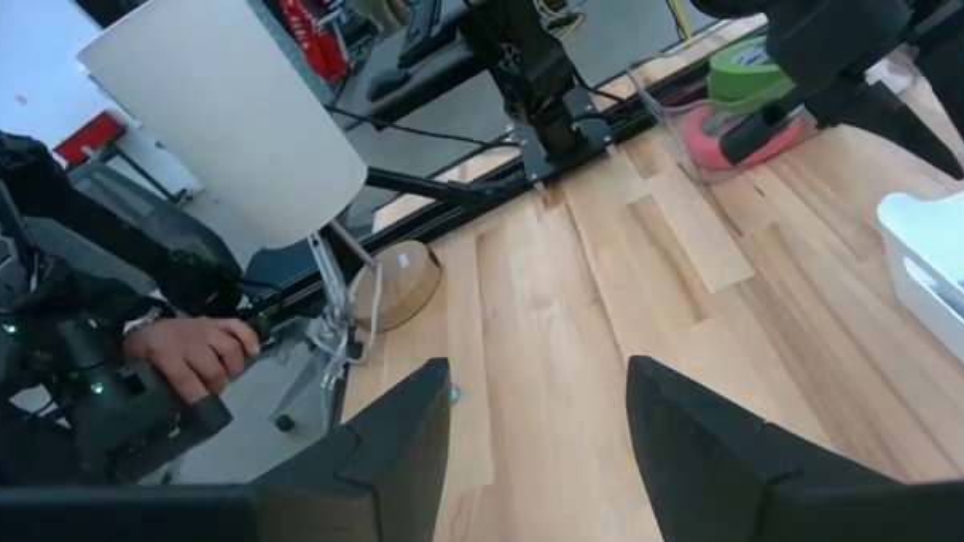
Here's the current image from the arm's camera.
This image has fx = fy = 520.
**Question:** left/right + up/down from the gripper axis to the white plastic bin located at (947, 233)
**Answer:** 312 millimetres right, 34 millimetres down

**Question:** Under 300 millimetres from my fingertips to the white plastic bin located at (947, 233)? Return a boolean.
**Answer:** False

